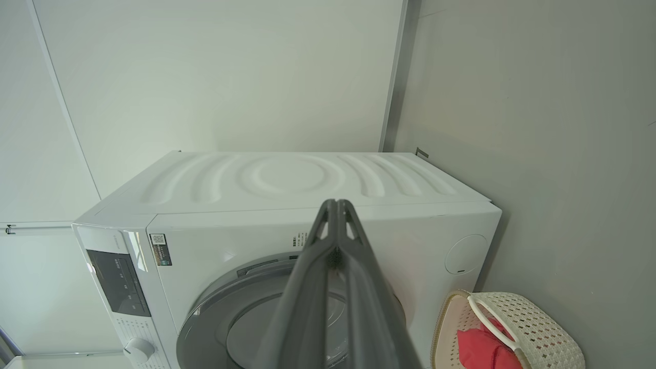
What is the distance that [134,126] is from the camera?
0.701 meters

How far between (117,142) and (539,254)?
1.037 m

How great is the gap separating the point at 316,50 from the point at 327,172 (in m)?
0.396

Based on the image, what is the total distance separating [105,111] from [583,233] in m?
1.066

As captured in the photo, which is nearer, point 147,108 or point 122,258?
point 122,258

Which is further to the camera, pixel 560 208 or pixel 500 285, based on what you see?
pixel 500 285

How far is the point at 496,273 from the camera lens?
521 millimetres

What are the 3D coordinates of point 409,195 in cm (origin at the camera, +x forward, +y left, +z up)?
(49.4, -16.1, -2.3)

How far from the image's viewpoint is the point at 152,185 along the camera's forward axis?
435 mm

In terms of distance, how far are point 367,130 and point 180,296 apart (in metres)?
0.709

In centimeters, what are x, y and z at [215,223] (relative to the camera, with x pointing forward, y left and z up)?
(35.6, 15.7, -5.7)

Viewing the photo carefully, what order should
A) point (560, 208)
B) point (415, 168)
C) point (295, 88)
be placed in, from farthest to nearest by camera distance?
point (295, 88) > point (415, 168) > point (560, 208)

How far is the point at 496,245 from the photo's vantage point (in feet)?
1.701

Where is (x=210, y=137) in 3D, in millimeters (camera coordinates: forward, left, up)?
(769, 354, 141)

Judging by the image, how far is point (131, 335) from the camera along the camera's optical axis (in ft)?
1.312

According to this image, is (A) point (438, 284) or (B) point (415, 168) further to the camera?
(B) point (415, 168)

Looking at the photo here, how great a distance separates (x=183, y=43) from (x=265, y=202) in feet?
1.721

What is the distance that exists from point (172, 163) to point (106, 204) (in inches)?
7.35

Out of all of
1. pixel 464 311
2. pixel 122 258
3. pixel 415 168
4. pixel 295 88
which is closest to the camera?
pixel 122 258

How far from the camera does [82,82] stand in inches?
24.71

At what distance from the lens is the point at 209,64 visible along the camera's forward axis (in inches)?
26.77

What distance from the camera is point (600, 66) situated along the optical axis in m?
0.330

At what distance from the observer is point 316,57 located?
73.0 cm
